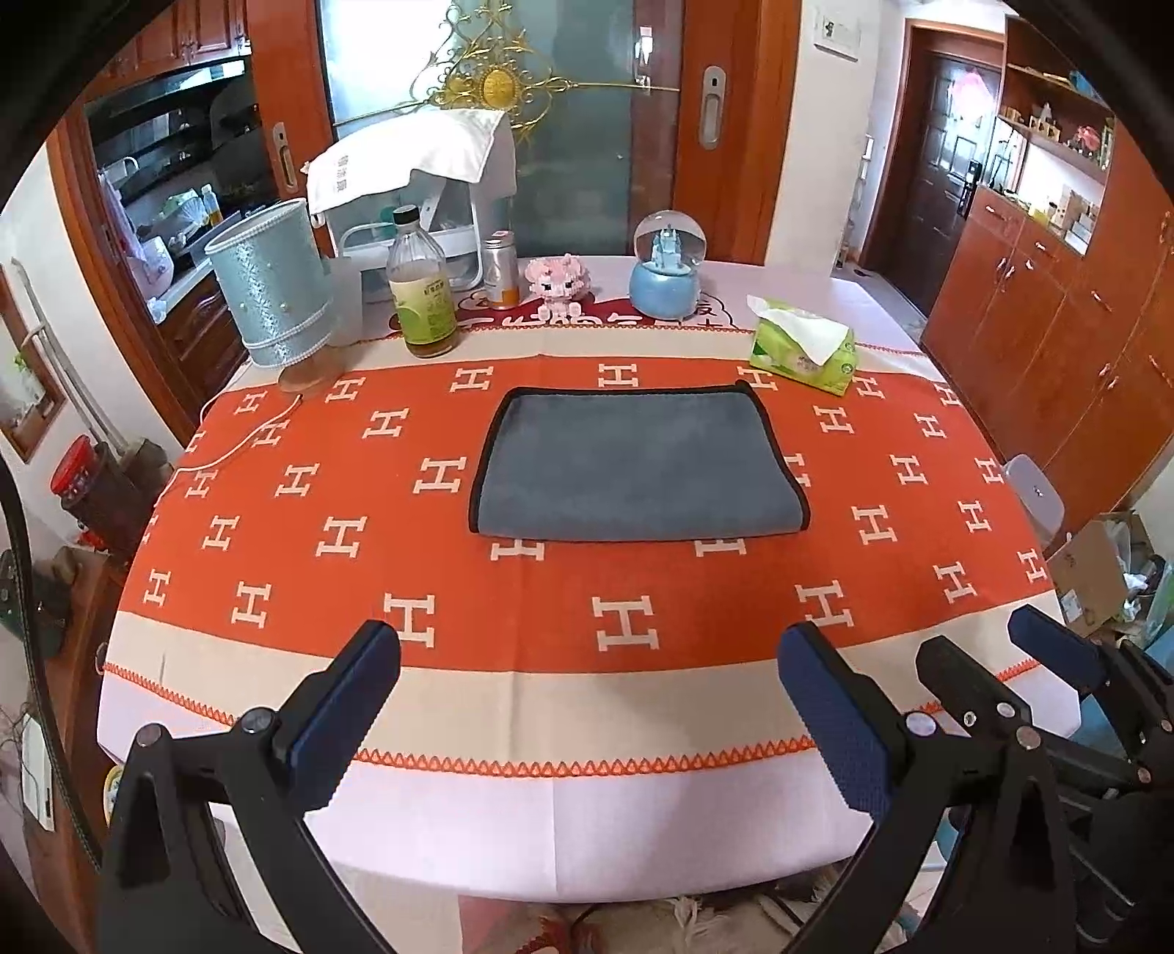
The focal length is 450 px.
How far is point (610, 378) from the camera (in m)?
0.514
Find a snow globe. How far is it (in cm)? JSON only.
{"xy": [670, 243], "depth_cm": 52.6}
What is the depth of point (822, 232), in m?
0.679
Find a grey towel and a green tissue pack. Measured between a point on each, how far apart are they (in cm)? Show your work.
Grey towel: at (572, 465), depth ≈ 41.9 cm
Green tissue pack: at (776, 352), depth ≈ 49.5 cm
Gap in the image plane ≈ 28.5 cm
Depth gap = 49.5 - 41.9 = 7.6 cm
Distance = sqrt(gap in the image plane^2 + depth gap^2) = sqrt(28.5^2 + 7.6^2) = 29.5 cm
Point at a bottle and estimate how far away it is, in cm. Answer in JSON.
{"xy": [417, 276], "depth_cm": 45.4}
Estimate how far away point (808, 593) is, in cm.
34.9
